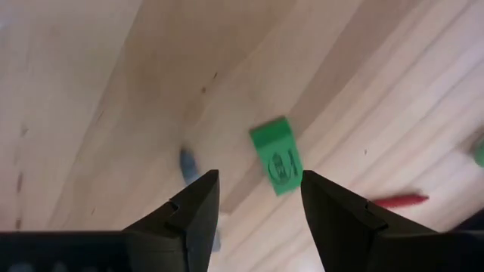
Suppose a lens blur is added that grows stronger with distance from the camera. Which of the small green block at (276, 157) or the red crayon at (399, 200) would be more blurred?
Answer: the red crayon
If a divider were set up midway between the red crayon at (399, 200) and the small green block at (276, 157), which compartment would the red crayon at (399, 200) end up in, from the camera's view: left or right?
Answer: right
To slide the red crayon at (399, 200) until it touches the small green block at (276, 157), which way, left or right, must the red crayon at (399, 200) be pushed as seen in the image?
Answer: left
